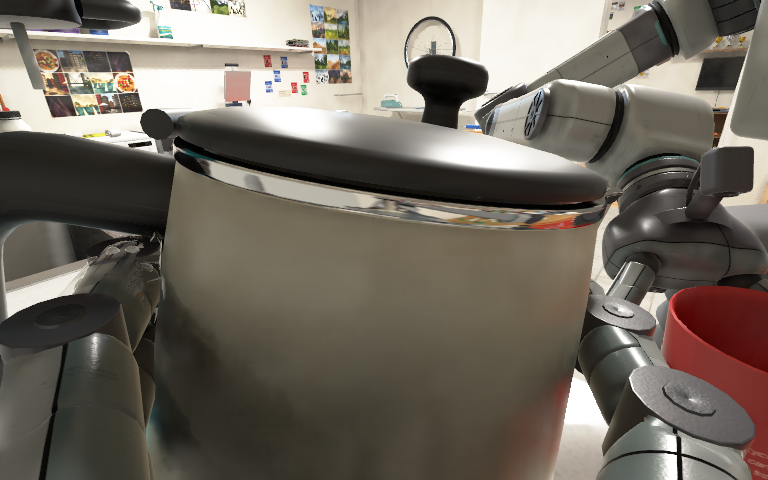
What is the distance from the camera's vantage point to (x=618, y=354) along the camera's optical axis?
0.290ft

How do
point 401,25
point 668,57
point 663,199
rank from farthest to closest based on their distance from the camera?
point 401,25
point 668,57
point 663,199

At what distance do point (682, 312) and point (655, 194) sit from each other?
0.301 ft

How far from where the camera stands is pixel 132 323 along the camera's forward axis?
7.7 centimetres

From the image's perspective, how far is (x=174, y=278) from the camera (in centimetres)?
8.2

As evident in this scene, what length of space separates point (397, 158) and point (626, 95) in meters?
0.336

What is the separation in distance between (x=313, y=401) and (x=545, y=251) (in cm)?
5.1

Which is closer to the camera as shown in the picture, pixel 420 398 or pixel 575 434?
pixel 420 398

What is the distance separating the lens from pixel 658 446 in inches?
2.44

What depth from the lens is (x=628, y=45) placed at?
1.852ft

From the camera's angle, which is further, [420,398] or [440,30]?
[440,30]

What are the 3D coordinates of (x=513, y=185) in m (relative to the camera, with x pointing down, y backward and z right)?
(-0.009, -0.064, 0.022)

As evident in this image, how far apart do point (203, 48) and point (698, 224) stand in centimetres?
396.5

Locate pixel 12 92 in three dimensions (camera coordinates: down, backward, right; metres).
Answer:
(-0.976, -2.491, -2.457)

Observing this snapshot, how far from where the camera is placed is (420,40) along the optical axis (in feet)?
13.871

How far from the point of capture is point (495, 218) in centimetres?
6.4

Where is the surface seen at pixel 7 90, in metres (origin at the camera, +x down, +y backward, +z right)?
(-0.981, -2.471, -2.470)

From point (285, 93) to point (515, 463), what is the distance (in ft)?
14.655

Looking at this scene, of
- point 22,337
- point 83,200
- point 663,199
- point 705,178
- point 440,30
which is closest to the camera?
point 22,337

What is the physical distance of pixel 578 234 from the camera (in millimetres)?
77

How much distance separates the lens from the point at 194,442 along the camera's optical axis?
80 millimetres

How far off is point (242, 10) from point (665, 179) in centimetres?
417.5

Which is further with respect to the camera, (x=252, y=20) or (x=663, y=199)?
(x=252, y=20)
